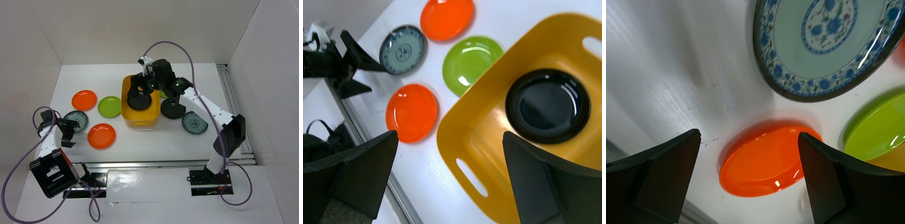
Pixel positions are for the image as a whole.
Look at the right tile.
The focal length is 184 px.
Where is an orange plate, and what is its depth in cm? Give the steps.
Pixel: (764, 159)
Opposite edges: (719, 181), (818, 134)
Size in pixels = sqrt((818 - 719)**2 + (181 - 134)**2) = 110 px
Real size ~ 14.3 cm
Distance from the camera = focal length * real size / size in pixels = 184 * 14.3 / 110 = 23.9 cm
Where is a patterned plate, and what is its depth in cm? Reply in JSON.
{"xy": [825, 42], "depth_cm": 17.0}
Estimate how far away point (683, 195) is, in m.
0.12
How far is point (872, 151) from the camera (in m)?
0.33
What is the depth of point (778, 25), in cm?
14.8
